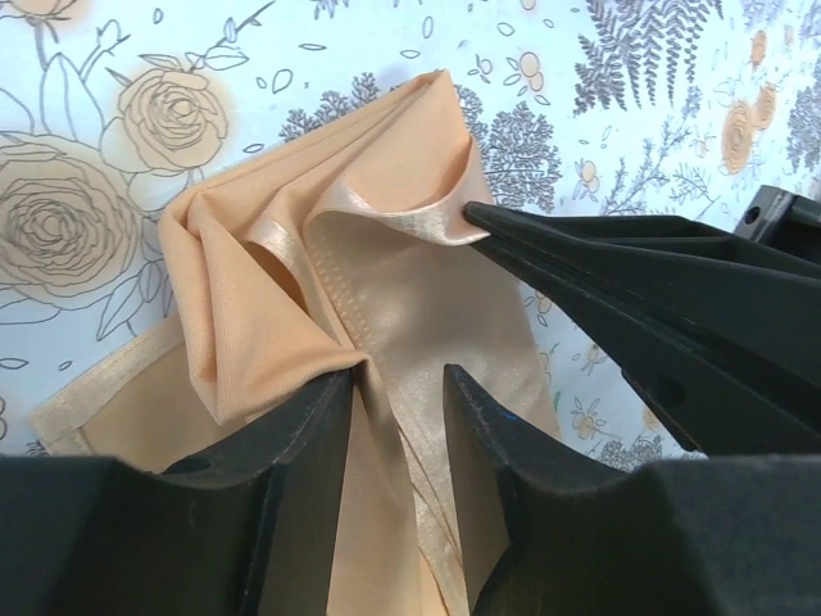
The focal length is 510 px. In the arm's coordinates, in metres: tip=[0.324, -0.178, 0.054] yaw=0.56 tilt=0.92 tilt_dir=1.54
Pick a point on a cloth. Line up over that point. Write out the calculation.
Cloth: at (321, 257)
Going straight down, the gripper lands at: (378, 366)
Gap right in the picture ≈ -0.010 m
Gap up in the picture ≈ 0.033 m
Picture right, in the arm's axes = (cos(yaw), sin(yaw)) = (cos(0.56), sin(0.56)) = (0.847, 0.531)
Picture up, in the arm's axes = (-sin(yaw), cos(yaw)) = (-0.531, 0.847)
Move = gap right × picture right + gap up × picture up = -0.010 × (0.847, 0.531) + 0.033 × (-0.531, 0.847) = (-0.026, 0.023) m
Goal = tip + move = (0.324, -0.178) + (-0.026, 0.023) = (0.298, -0.155) m
Distance to move = √((-0.026)² + 0.023²) = 0.035 m
Lined up before the move (within 0.02 m)? 0.035 ≥ 0.02, so no
